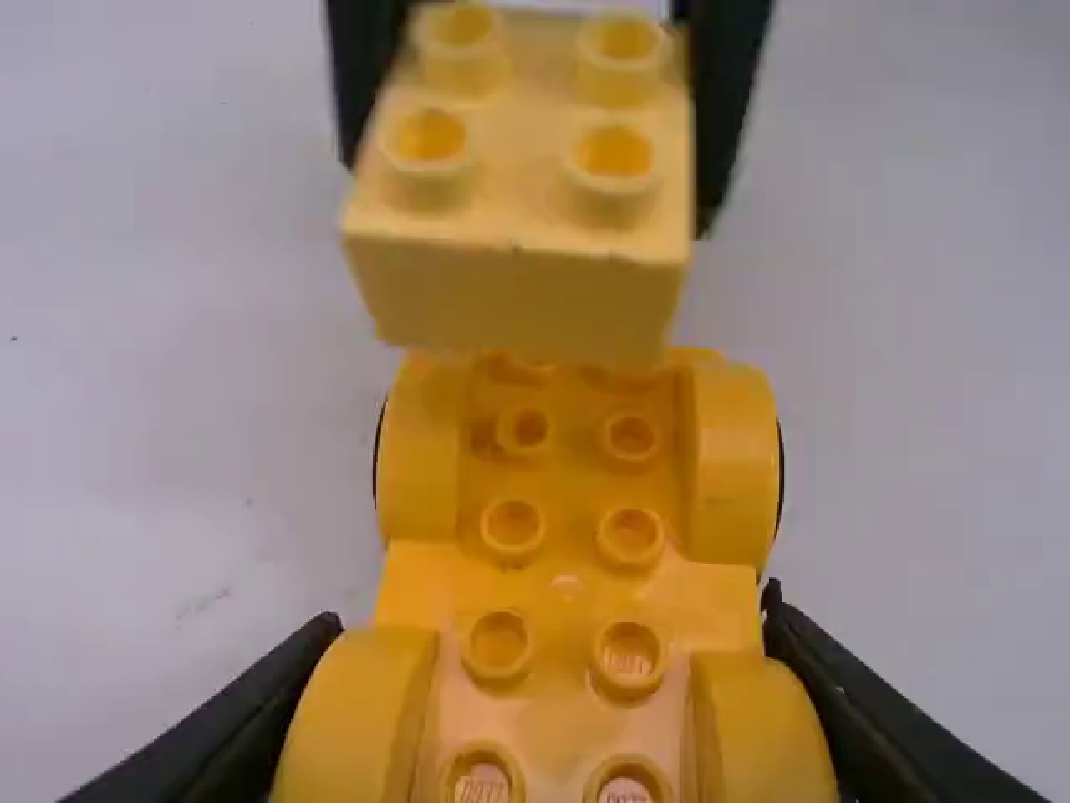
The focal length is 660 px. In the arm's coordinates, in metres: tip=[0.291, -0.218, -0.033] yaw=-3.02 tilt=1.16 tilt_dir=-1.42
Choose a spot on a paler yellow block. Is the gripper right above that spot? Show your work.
Paler yellow block: pixel (520, 276)
Spot straight below the gripper: (552, 645)
Offset right in the picture: about 0.001 m
Offset up in the picture: about 0.012 m
Picture right, in the arm's axes = (cos(yaw), sin(yaw)) = (cos(-3.02), sin(-3.02)) = (-0.993, -0.121)
Picture up, in the arm's axes = (-sin(yaw), cos(yaw)) = (0.121, -0.993)
Move = offset right * picture right + offset up * picture up = 0.001 * (-0.993, -0.121) + 0.012 * (0.121, -0.993) = (0.000, -0.012) m
New position = tip + move = (0.291, -0.218) + (0.000, -0.012) = (0.291, -0.230) m
Length of the move = sqrt(0.000^2 + (-0.012)^2) = 0.012 m
Lined up (within 0.02 m)? 0.012 < 0.02, so yes
